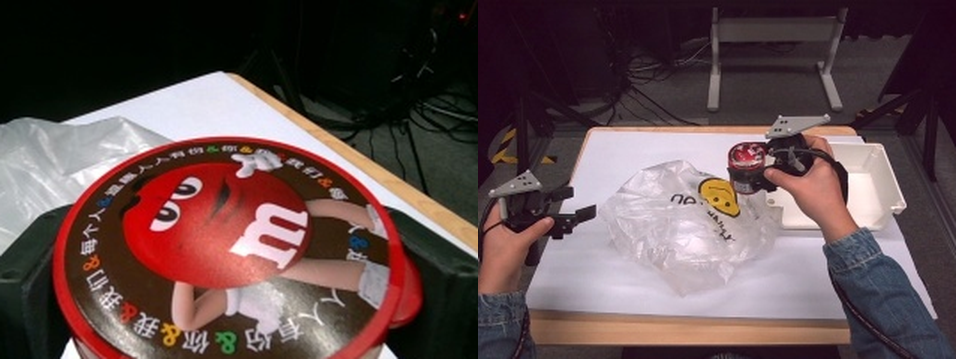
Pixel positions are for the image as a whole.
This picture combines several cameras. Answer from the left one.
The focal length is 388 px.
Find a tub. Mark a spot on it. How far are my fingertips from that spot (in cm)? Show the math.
Where the fingertips would meet: at (214, 221), depth ≈ 11.2 cm
Tub: at (226, 271), depth ≈ 6.8 cm
Forward = object depth - fingertip depth = 6.8 - 11.2 = -4.4 cm
Right of the fingertips ≈ -0.1 cm
Down from the fingertips ≈ 0.6 cm
Straight-line distance = √(forward² + right² + down²) = √((-4.4)² + (-0.1)² + 0.6²) = 4.4 cm
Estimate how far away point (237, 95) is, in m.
0.55
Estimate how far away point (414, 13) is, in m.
1.27
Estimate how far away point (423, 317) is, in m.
0.07
